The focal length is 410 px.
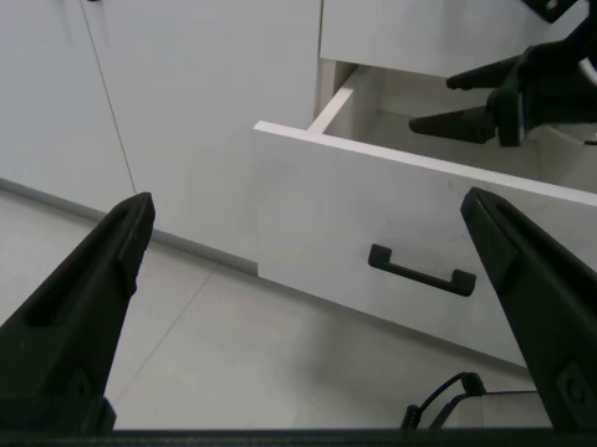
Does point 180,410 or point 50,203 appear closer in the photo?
point 180,410

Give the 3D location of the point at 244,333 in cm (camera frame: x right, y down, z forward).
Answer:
(-10.6, 21.7, 78.8)

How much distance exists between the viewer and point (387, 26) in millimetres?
471

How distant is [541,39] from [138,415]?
2.557 ft

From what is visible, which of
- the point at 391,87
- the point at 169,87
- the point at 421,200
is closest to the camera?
the point at 421,200

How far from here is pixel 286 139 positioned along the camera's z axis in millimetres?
372

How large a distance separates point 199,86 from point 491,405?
0.586 meters

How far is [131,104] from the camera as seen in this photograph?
68.0 cm

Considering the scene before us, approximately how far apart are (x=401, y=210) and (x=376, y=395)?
0.464 m

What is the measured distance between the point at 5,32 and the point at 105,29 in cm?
23.1

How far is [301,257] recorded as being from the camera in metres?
0.456

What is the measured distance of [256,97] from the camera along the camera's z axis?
1.920 feet

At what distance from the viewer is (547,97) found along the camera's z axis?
32.9 centimetres

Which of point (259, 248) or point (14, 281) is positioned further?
point (14, 281)

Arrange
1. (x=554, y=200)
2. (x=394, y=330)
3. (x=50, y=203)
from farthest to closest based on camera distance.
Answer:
(x=50, y=203), (x=394, y=330), (x=554, y=200)

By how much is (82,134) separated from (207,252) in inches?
13.67

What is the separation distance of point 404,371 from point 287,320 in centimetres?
23.7

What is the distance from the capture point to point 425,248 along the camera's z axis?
1.264 ft

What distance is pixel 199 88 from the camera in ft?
2.007

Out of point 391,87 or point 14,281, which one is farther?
point 14,281

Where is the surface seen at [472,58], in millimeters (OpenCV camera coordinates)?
(192, -183, 460)

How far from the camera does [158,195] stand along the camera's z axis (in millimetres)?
793

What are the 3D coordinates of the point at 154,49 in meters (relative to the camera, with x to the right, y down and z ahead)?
(-0.213, -0.259, 0.598)
